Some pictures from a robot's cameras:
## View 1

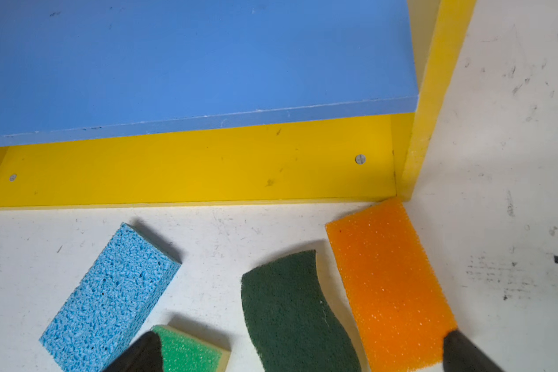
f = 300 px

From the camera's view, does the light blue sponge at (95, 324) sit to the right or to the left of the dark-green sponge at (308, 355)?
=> Left
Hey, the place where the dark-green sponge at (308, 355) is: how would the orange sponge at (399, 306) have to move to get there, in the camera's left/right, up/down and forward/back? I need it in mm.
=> 68 millimetres to the left; 32 millimetres down; 4 millimetres back
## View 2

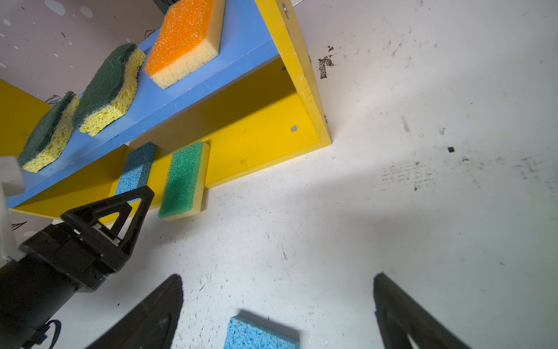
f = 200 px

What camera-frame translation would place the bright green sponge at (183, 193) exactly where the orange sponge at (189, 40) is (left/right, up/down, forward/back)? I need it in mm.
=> 72 millimetres to the right; 131 millimetres up; 139 millimetres back
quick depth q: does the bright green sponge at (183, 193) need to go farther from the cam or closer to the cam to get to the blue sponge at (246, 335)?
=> Closer
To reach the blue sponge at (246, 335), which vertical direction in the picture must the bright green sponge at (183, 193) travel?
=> Down
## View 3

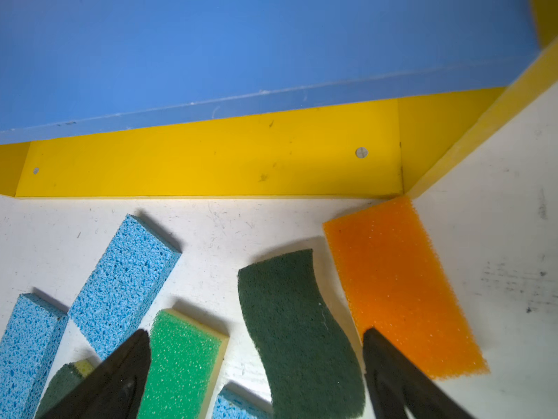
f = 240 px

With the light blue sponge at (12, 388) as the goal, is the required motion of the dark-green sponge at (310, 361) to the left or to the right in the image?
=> Left
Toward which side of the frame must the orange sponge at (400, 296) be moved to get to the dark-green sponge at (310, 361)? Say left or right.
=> Left
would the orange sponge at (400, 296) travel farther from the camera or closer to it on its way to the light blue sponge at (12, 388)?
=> Farther
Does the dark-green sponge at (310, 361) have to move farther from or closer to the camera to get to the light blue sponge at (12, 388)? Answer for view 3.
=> Farther
